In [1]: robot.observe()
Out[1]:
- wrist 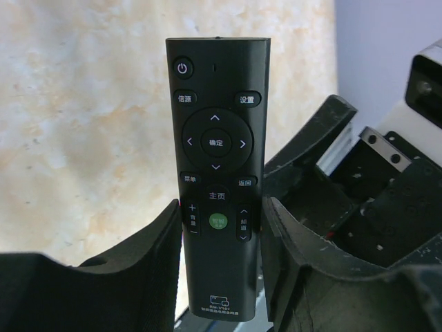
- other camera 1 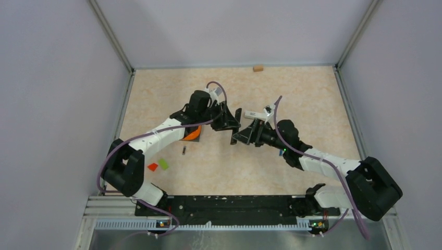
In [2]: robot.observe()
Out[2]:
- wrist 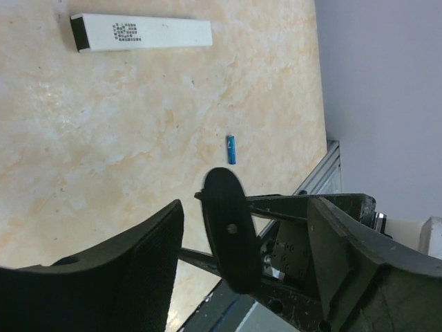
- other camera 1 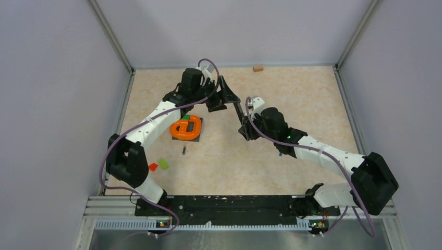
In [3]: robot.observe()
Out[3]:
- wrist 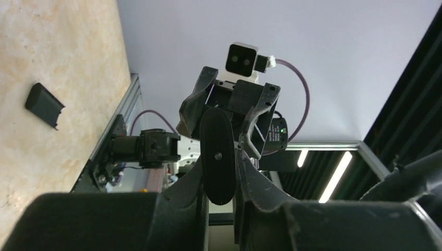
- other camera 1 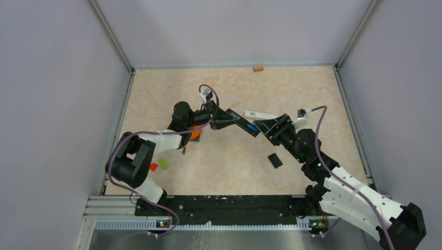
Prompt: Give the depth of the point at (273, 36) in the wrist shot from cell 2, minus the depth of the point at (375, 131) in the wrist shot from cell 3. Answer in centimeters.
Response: -195.2 cm

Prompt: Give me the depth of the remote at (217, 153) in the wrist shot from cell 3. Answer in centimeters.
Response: 9.3 cm

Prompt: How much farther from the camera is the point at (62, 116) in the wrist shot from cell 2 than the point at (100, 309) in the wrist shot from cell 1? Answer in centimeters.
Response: 22.9 cm

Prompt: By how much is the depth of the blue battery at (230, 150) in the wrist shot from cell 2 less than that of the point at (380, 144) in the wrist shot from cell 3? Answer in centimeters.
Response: 198.4 cm

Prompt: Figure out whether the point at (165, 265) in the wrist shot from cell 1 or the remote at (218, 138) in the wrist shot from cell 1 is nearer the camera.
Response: The point at (165, 265) in the wrist shot from cell 1

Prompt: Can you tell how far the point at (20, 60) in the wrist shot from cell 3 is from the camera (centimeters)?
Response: 26.2 cm

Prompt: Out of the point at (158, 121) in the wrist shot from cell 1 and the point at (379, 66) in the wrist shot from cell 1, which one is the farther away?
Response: The point at (379, 66) in the wrist shot from cell 1

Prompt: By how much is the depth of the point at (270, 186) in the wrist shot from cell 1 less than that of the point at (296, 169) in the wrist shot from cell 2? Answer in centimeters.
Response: 42.8 cm

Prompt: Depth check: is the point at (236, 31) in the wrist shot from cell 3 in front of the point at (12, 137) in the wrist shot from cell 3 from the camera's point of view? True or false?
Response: False

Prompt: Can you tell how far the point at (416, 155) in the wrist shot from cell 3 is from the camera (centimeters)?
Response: 204.3 cm

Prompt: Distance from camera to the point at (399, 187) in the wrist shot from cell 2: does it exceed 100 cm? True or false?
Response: False

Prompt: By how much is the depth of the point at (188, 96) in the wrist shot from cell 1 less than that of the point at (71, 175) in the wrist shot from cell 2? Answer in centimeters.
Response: 17.2 cm

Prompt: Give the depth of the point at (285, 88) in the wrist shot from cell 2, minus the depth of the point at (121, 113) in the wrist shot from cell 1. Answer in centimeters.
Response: 28.3 cm

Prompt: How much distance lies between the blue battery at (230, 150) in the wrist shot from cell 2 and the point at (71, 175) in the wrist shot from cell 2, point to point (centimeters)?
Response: 22.2 cm

